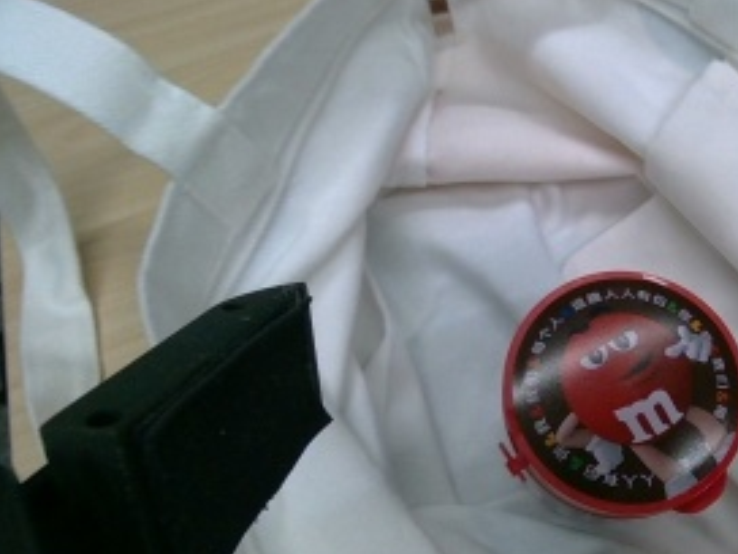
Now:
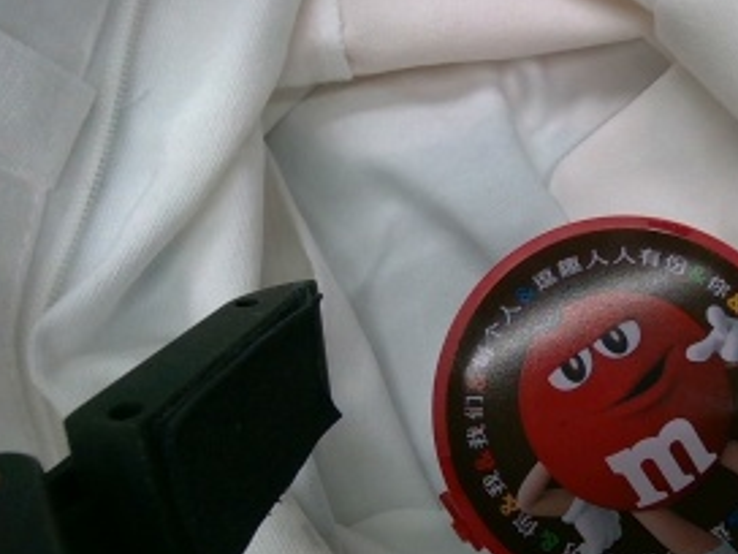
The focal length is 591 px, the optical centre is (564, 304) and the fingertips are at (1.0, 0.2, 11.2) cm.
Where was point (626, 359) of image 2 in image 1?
[628, 353]
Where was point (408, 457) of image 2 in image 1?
[441, 468]
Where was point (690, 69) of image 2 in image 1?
[667, 197]
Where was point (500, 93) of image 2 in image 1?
[530, 205]
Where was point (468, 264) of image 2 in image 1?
[496, 325]
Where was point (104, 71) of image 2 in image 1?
[282, 164]
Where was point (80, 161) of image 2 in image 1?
[256, 219]
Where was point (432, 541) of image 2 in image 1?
[462, 527]
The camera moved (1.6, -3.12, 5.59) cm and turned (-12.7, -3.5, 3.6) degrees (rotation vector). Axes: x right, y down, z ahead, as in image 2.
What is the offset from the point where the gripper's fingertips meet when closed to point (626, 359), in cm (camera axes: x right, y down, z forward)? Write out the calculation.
In image 1: (628, 353)
Lens distortion: small
Corrected for the turn = (628, 353) rotated by (12.7, 3.5, -3.6) degrees = (664, 216)
Parallax in y = 216 - 359 = -143 px
Pixels from centre = 216 - 304 = -88 px
Depth = (focal length * move down - pixels from centre * move ahead) / parallax = (591 * (-3.12) - (-88) * 5.59) / (-143) = (-1843.92 - (-491.92)) / (-143) = -1352 / (-143) = 9.5 cm
Right of the camera = (x - centre x) * depth / focal length = (626 - 564) * 9.5 / 591 = 1.0 cm
Down from the camera = (y - centre y) * depth / focal length = (359 - 304) * 9.5 / 591 = 0.9 cm
From the fingertips = (right, down, depth) - fingertips = (1.0, 0.9, 9.5) - (1.0, 0.2, 11.2) = (0.0, 0.7, -1.7) cm
Between the fingers? yes
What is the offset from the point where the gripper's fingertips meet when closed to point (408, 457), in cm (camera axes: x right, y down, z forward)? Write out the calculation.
In image 1: (441, 468)
Lens distortion: small
Corrected for the turn = (441, 468) rotated by (12.7, 3.5, -3.6) degrees = (488, 338)
Parallax in y = 338 - 457 = -119 px
Pixels from centre = 338 - 304 = 34 px
Depth = (focal length * move down - pixels from centre * move ahead) / parallax = (591 * (-3.12) - 34 * 5.59) / (-119) = (-1843.92 - 190.06) / (-119) = -2033.98 / (-119) = 17.1 cm
Right of the camera = (x - centre x) * depth / focal length = (408 - 564) * 17.1 / 591 = -4.5 cm
Down from the camera = (y - centre y) * depth / focal length = (457 - 304) * 17.1 / 591 = 4.4 cm
From the fingertips = (right, down, depth) - fingertips = (-4.5, 4.4, 17.1) - (1.0, 0.2, 11.2) = (-5.5, 4.2, 5.9) cm
Between the fingers? no
